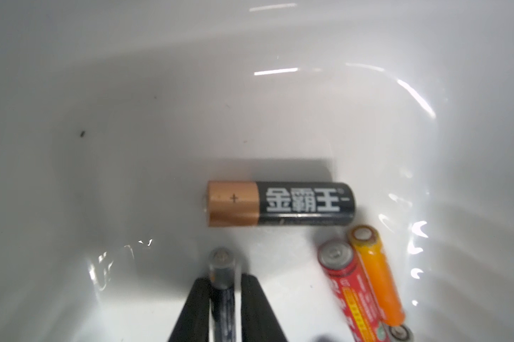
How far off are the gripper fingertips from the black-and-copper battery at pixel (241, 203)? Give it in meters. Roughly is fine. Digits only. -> 0.04
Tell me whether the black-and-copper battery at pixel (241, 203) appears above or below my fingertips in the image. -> above
